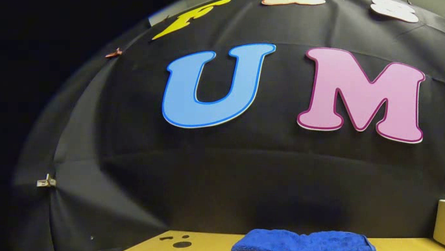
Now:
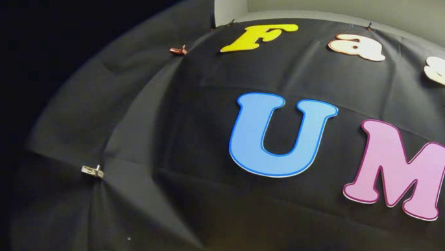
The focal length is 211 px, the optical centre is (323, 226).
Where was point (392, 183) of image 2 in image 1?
[357, 104]
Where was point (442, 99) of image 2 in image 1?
[398, 28]
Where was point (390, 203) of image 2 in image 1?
[360, 127]
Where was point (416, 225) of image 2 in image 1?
[398, 150]
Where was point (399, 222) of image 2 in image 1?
[376, 148]
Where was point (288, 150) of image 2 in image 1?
[224, 94]
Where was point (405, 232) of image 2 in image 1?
[387, 161]
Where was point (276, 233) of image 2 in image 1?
[232, 188]
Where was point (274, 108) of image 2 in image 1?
[205, 62]
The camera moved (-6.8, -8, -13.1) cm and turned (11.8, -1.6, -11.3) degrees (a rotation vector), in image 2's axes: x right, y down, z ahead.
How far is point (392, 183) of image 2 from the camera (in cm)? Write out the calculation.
Match in image 1: (357, 104)
Lens distortion: too large to triangulate
Estimated depth: about 69.4 cm
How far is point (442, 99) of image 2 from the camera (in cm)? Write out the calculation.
Match in image 1: (398, 28)
Lens distortion: too large to triangulate
Estimated depth: about 63.8 cm
